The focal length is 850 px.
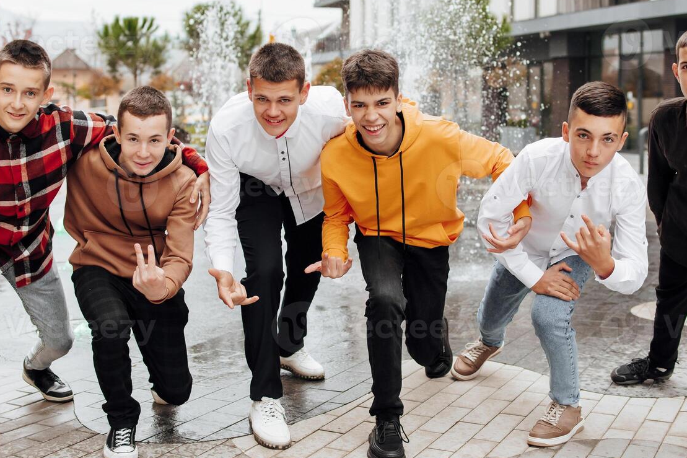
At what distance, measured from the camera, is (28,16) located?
45.4m

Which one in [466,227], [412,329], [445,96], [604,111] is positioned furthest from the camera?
[445,96]

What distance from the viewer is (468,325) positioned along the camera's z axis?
6.19 metres

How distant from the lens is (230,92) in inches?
1427

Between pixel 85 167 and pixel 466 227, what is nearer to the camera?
pixel 85 167

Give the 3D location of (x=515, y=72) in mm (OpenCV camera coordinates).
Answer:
(6120, -5590, 30349)

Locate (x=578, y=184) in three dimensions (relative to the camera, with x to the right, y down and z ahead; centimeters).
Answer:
(112, -21, 406)

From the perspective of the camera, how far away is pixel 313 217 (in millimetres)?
4714

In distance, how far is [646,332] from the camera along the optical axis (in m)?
5.84

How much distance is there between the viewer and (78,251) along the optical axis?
13.6 feet

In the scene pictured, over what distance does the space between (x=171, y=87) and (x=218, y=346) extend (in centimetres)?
5347

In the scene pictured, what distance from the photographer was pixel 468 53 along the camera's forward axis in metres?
27.3

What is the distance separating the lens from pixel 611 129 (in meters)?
3.85

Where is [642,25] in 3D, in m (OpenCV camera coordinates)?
(8.88, -6.03, 25.24)

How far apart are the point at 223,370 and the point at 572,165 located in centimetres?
244

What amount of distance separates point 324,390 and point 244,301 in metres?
1.03

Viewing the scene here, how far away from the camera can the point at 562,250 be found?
168 inches

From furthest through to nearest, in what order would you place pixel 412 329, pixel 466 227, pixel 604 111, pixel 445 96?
pixel 445 96 → pixel 466 227 → pixel 412 329 → pixel 604 111

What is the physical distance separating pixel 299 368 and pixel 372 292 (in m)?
1.18

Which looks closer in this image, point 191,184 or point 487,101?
point 191,184

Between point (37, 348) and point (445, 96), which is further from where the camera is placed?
point (445, 96)

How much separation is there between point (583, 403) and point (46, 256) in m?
2.82

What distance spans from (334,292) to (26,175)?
391cm
